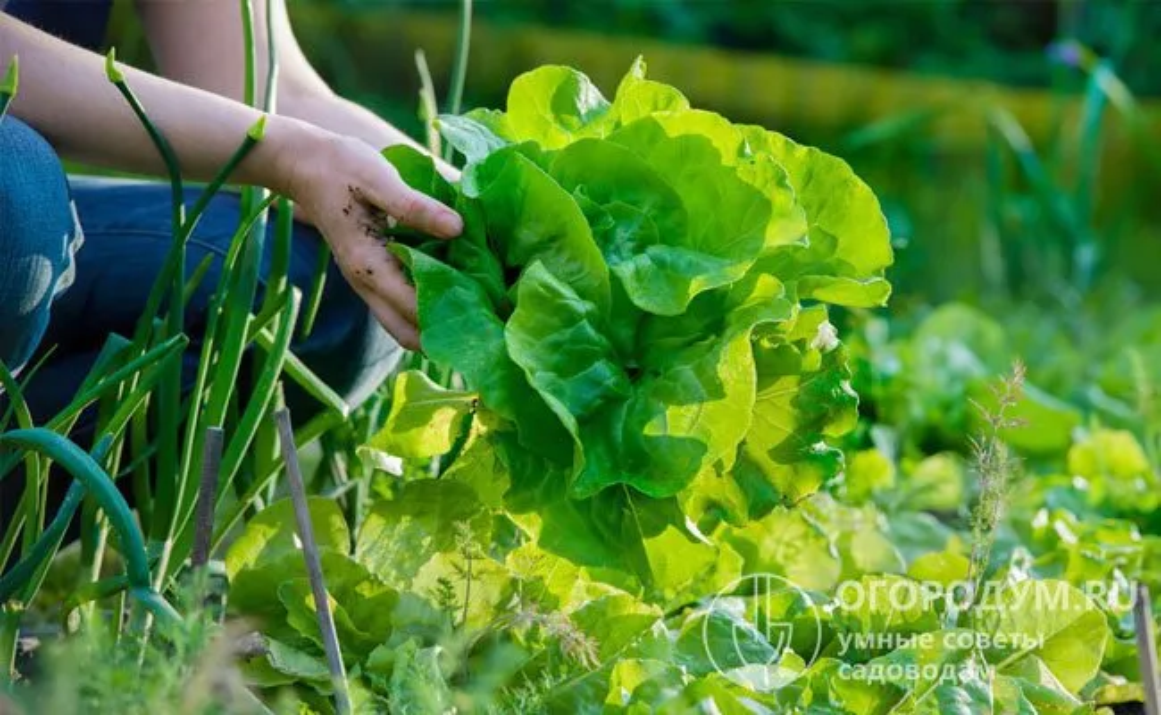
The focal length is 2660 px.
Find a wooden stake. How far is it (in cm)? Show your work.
Location: (208, 496)
Opposite edges: (199, 567), (215, 428)
Span in the image = √((215 − 199)² + (567 − 428)²) = 140 px
True span ≈ 8.1 cm
Depth = focal length × true span / span in the image = 2660 × 8.1 / 140 = 153.9 cm
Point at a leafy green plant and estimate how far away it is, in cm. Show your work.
Location: (638, 311)
Opposite edges: (567, 68), (706, 547)
Span in the image = √((706 − 567)² + (547 − 68)²) = 499 px
True span ≈ 30.6 cm
Depth = focal length × true span / span in the image = 2660 × 30.6 / 499 = 163.1 cm
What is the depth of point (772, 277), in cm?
161.6
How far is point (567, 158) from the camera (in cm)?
164.6
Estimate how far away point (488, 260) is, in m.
1.636
